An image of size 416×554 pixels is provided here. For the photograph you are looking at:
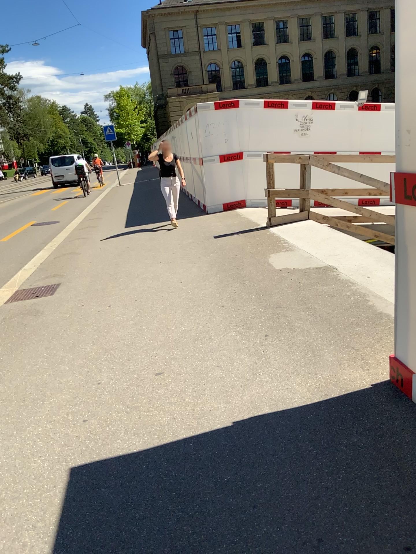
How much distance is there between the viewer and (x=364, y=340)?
3020 millimetres

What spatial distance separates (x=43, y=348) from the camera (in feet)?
11.6

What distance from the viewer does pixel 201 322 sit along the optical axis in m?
3.65

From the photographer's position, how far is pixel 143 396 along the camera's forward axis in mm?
2701

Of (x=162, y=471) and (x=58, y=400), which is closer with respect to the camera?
(x=162, y=471)

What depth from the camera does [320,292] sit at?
394cm

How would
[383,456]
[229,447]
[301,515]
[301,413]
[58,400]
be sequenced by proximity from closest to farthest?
[301,515] → [383,456] → [229,447] → [301,413] → [58,400]

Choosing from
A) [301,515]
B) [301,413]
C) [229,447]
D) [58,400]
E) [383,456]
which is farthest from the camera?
[58,400]

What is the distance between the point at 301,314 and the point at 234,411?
4.37 ft

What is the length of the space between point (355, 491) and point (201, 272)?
131 inches

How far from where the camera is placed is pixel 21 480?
2115mm

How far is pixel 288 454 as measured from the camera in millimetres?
2047

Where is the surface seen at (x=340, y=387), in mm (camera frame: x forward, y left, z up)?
(2521, -717, -613)

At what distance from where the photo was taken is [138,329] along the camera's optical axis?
368 cm

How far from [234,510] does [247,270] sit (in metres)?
3.20

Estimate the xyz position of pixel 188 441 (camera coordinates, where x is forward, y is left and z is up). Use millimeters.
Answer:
(2230, 98, -804)

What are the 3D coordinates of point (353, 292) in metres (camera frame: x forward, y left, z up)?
(3.86, -1.21, -0.14)

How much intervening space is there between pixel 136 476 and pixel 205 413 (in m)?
0.53

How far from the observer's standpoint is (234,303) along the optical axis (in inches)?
156

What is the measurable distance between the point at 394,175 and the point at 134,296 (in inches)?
113

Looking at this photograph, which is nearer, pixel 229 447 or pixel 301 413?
pixel 229 447

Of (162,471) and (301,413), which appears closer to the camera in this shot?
(162,471)

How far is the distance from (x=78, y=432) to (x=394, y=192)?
199 cm
